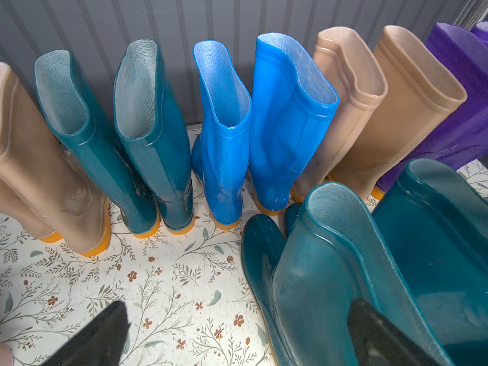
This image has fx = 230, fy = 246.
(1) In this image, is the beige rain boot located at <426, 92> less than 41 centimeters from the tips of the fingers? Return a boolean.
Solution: True
